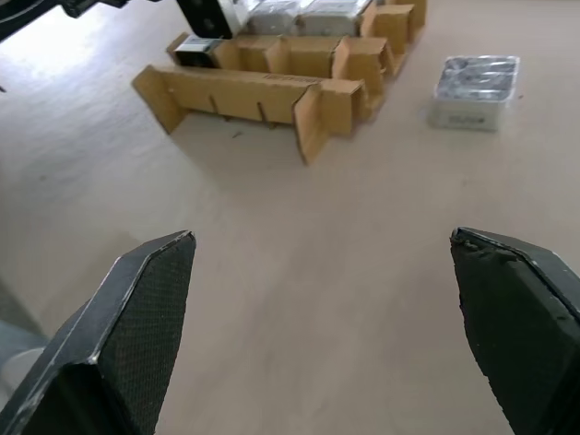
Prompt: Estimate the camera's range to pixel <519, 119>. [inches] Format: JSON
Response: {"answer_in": 8.6}

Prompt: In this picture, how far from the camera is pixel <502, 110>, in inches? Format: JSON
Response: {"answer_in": 8.2}

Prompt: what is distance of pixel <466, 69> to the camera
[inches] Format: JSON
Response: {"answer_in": 8.9}

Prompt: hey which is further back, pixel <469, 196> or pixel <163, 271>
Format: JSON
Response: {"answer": "pixel <469, 196>"}

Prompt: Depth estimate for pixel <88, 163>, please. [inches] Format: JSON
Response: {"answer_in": 12.3}

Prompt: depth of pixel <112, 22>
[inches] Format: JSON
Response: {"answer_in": 20.4}

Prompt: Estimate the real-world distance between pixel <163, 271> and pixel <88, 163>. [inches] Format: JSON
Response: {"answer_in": 11.2}

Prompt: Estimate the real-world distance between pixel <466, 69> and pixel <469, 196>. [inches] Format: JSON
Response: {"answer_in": 3.5}

